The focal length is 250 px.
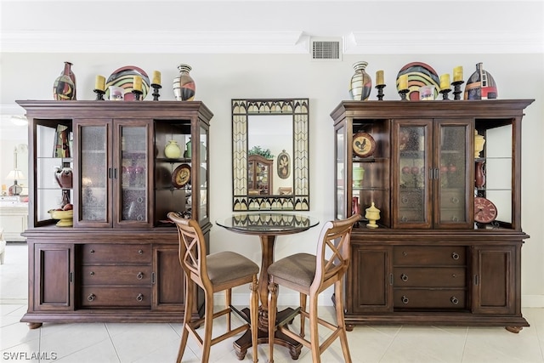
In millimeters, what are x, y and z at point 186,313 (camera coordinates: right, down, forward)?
(-620, 956, 1811)

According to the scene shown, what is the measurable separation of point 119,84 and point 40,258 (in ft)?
5.86

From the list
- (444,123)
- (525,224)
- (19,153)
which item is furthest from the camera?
(19,153)

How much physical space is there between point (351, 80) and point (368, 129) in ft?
1.85

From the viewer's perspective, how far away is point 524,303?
2.66 metres

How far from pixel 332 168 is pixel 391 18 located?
1533 mm

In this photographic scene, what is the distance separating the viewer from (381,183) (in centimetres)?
242

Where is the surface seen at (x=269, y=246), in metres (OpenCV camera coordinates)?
(-0.02, 0.52, 2.01)

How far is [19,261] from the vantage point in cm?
374

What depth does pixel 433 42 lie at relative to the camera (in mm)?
2639

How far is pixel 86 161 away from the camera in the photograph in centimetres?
228

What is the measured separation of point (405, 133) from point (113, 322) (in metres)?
3.14

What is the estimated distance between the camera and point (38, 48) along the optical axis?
105 inches

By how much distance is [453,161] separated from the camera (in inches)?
89.3

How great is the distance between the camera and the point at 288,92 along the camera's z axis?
106 inches

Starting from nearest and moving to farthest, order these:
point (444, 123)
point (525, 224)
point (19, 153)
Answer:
1. point (444, 123)
2. point (525, 224)
3. point (19, 153)

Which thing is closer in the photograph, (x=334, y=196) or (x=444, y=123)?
(x=444, y=123)

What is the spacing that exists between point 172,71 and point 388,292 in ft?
10.1

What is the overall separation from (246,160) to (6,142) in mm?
6563

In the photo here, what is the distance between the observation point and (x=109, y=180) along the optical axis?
223 cm

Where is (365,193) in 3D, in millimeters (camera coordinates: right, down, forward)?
(962, 123, 2578)

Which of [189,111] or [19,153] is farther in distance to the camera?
[19,153]

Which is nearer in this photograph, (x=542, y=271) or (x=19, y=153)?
(x=542, y=271)
